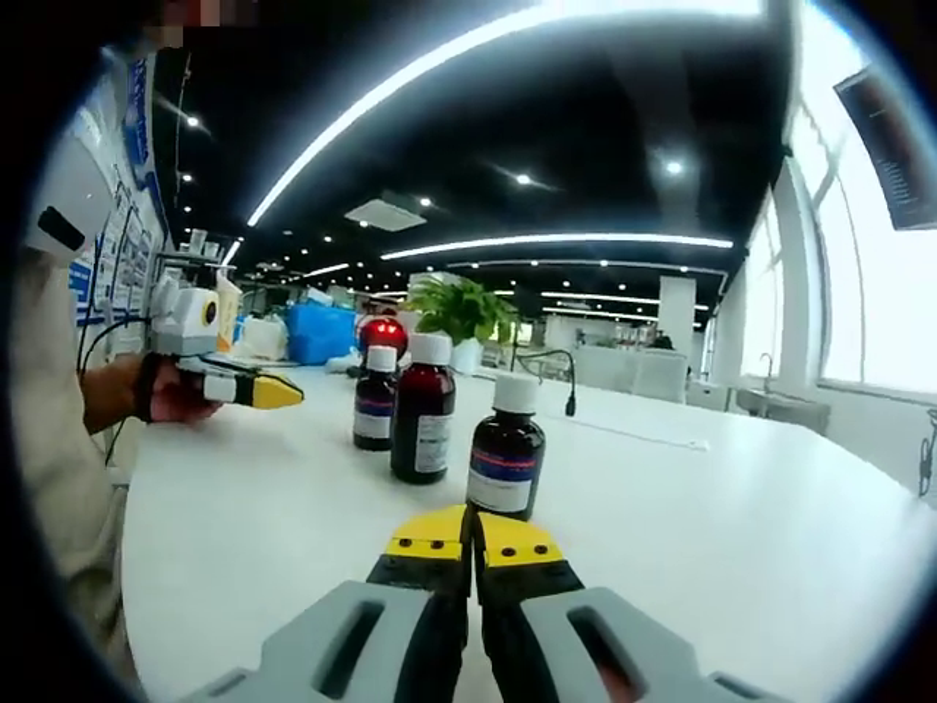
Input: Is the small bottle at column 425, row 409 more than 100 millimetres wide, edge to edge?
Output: no
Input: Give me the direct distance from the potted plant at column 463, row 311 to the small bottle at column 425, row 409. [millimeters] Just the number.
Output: 745
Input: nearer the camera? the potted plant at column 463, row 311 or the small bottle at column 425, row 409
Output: small bottle
